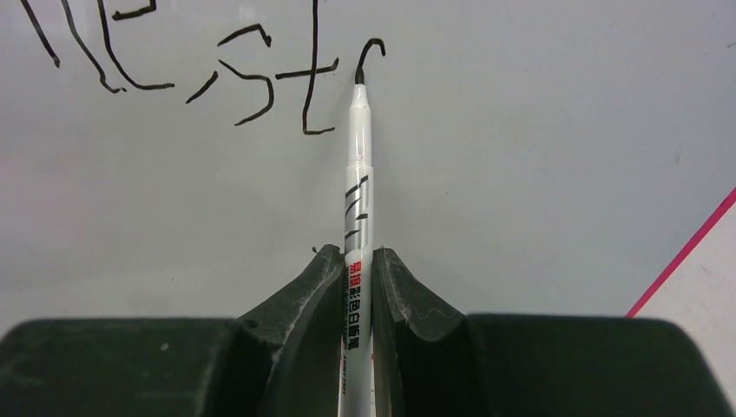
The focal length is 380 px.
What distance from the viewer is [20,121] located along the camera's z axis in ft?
0.447

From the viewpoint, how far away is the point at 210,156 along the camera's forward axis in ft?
0.498

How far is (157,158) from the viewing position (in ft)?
0.493

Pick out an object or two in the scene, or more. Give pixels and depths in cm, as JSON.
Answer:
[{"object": "white marker", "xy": [358, 182], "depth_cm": 12.9}]

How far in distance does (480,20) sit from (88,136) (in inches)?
5.89

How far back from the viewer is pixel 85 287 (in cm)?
19.5

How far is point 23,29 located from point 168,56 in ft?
0.140

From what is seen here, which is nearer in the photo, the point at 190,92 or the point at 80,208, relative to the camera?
the point at 190,92

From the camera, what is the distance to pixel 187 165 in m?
0.154

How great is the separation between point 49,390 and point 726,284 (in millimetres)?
459

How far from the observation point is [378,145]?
15.4 cm

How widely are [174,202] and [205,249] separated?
3.1 centimetres

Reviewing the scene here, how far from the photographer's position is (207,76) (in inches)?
5.17

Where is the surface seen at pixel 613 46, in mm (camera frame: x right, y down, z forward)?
(89, -58, 134)

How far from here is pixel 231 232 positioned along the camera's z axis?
0.587ft

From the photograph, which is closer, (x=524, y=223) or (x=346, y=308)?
(x=346, y=308)

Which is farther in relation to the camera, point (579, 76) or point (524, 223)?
point (524, 223)

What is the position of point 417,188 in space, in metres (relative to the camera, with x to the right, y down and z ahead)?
(0.023, -0.009, 0.170)
